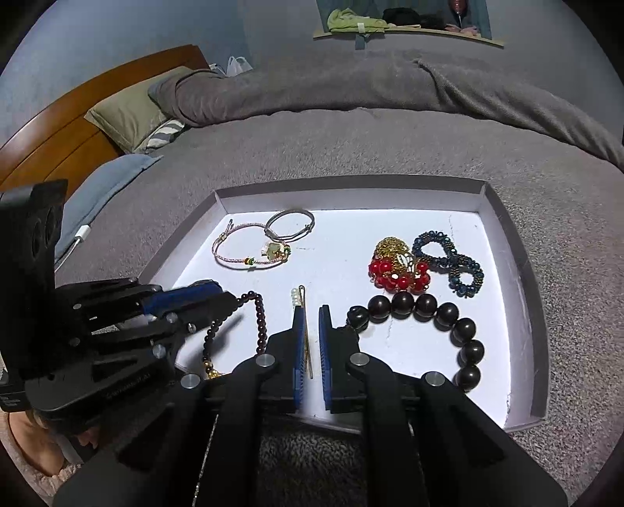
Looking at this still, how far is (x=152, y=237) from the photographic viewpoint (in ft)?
0.95

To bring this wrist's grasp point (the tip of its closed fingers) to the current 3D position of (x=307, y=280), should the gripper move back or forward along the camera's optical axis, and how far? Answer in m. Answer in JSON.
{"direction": "forward", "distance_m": 0.052}

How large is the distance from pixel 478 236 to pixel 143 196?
0.59m

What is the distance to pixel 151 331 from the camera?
3.88 inches

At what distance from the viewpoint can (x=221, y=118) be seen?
710 mm

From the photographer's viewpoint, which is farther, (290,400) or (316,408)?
(316,408)

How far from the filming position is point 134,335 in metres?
0.09

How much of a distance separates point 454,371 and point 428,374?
0.06 m

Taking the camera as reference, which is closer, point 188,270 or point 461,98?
point 188,270

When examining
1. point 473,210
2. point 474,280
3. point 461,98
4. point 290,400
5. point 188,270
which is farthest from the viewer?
point 461,98

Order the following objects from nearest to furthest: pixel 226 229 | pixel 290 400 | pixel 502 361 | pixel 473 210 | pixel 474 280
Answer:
pixel 290 400 < pixel 502 361 < pixel 474 280 < pixel 473 210 < pixel 226 229

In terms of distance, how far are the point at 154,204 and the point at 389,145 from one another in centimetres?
41.8

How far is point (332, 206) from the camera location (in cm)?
23.2

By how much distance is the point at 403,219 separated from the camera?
20.1 centimetres

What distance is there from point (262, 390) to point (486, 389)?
0.395 ft

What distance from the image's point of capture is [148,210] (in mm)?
368

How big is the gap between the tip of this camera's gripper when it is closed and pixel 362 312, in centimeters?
3.2

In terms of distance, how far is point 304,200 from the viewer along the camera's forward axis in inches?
9.37

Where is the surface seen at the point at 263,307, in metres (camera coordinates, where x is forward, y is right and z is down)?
(0.172, -0.033, 0.038)

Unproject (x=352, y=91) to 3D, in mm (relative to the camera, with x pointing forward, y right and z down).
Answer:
(489, 109, -410)

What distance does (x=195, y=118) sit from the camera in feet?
2.49

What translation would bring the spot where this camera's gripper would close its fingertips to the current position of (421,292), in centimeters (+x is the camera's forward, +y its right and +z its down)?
(1.2, 7.1, -1.3)

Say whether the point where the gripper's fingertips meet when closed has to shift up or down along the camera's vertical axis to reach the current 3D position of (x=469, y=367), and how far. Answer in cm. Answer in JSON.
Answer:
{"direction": "down", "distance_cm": 2.4}

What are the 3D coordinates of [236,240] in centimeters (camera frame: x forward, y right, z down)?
(24.0, -7.5, -1.6)

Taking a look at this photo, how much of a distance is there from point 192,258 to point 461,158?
36.1cm

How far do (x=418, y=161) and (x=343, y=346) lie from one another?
0.892 feet
